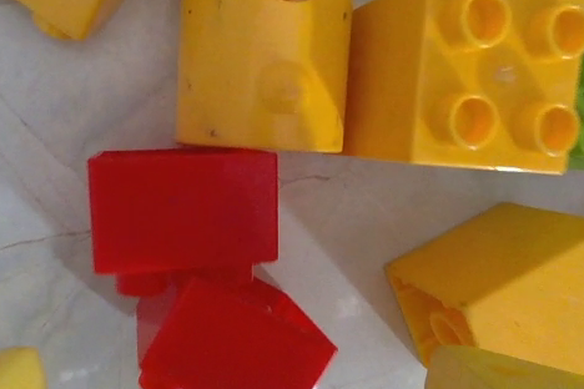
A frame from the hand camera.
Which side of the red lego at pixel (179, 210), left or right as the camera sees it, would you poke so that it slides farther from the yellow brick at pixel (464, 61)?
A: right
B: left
A
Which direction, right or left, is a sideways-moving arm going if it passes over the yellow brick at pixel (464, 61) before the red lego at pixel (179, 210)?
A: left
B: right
A
